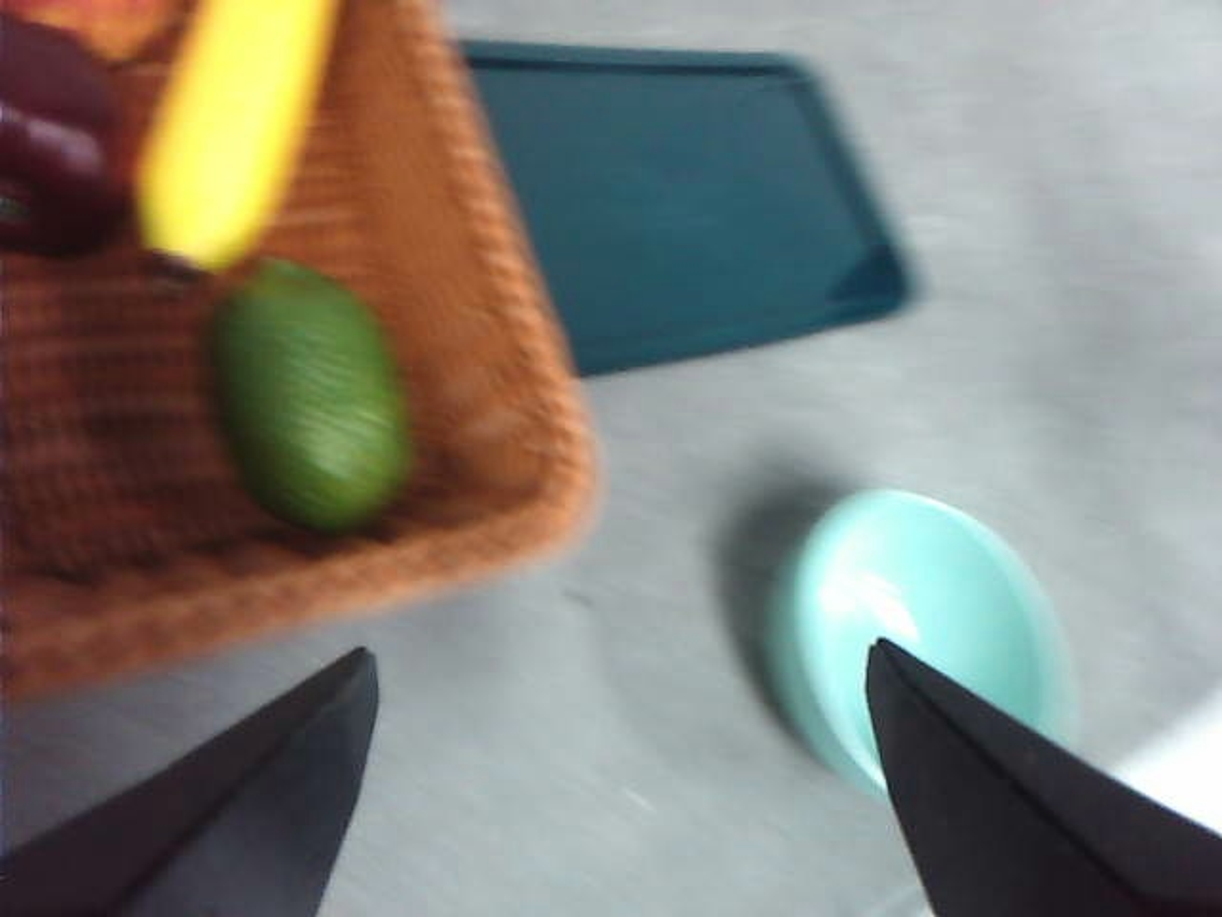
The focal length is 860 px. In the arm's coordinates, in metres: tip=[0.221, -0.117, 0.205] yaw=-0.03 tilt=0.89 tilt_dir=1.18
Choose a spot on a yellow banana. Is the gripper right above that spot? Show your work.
Yellow banana: at (226, 119)
Spot straight below the gripper: (396, 791)
Offset right in the image ≈ -0.087 m
Offset up in the image ≈ 0.194 m
Image right, in the arm's axes = (cos(yaw), sin(yaw)) = (cos(-0.03), sin(-0.03)) = (1.000, -0.030)
Image up, in the arm's axes = (-sin(yaw), cos(yaw)) = (0.030, 1.000)
Move = offset right × image right + offset up × image up = -0.087 × (1.000, -0.030) + 0.194 × (0.030, 1.000) = (-0.081, 0.197) m
Goal = tip + move = (0.221, -0.117) + (-0.081, 0.197) = (0.140, 0.080) m
Distance to move = √((-0.081)² + 0.197²) = 0.213 m
Lined up (within 0.02 m)? 0.213 ≥ 0.02, so no
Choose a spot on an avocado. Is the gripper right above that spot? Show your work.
Avocado: at (310, 396)
Spot straight below the gripper: (396, 791)
Offset right in the image ≈ -0.047 m
Offset up in the image ≈ 0.100 m
Image right, in the arm's axes = (cos(yaw), sin(yaw)) = (cos(-0.03), sin(-0.03)) = (1.000, -0.030)
Image up, in the arm's axes = (-sin(yaw), cos(yaw)) = (0.030, 1.000)
Move = offset right × image right + offset up × image up = -0.047 × (1.000, -0.030) + 0.100 × (0.030, 1.000) = (-0.044, 0.101) m
Goal = tip + move = (0.221, -0.117) + (-0.044, 0.101) = (0.177, -0.016) m
Distance to move = √((-0.044)² + 0.101²) = 0.110 m
Lined up (within 0.02 m)? 0.110 ≥ 0.02, so no
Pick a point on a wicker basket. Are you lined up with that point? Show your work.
Wicker basket: at (499, 365)
Spot straight below the gripper: (396, 791)
Offset right in the image ≈ 0.010 m
Offset up in the image ≈ 0.131 m
Image right, in the arm's axes = (cos(yaw), sin(yaw)) = (cos(-0.03), sin(-0.03)) = (1.000, -0.030)
Image up, in the arm's axes = (-sin(yaw), cos(yaw)) = (0.030, 1.000)
Move = offset right × image right + offset up × image up = 0.010 × (1.000, -0.030) + 0.131 × (0.030, 1.000) = (0.014, 0.131) m
Goal = tip + move = (0.221, -0.117) + (0.014, 0.131) = (0.235, 0.014) m
Distance to move = √(0.014² + 0.131²) = 0.132 m
Lined up (within 0.02 m)? 0.132 ≥ 0.02, so no
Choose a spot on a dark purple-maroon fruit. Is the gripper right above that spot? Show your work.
Dark purple-maroon fruit: at (56, 144)
Spot straight below the gripper: (396, 791)
Offset right in the image ≈ -0.125 m
Offset up in the image ≈ 0.158 m
Image right, in the arm's axes = (cos(yaw), sin(yaw)) = (cos(-0.03), sin(-0.03)) = (1.000, -0.030)
Image up, in the arm's axes = (-sin(yaw), cos(yaw)) = (0.030, 1.000)
Move = offset right × image right + offset up × image up = -0.125 × (1.000, -0.030) + 0.158 × (0.030, 1.000) = (-0.120, 0.162) m
Goal = tip + move = (0.221, -0.117) + (-0.120, 0.162) = (0.101, 0.045) m
Distance to move = √((-0.120)² + 0.162²) = 0.202 m
Lined up (within 0.02 m)? 0.202 ≥ 0.02, so no
